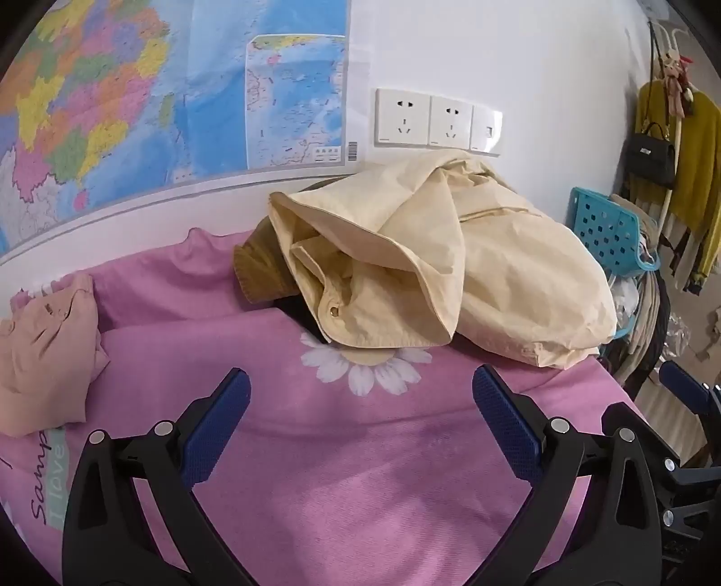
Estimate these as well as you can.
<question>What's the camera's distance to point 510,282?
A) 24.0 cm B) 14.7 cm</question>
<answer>A</answer>
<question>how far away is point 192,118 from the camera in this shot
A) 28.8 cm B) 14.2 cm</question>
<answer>A</answer>
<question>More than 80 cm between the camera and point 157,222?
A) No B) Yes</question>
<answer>A</answer>
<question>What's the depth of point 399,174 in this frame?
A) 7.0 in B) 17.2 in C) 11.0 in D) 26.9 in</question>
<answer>C</answer>
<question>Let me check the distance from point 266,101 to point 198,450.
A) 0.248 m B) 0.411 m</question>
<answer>B</answer>
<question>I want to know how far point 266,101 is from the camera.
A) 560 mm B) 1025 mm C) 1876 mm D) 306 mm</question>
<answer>D</answer>
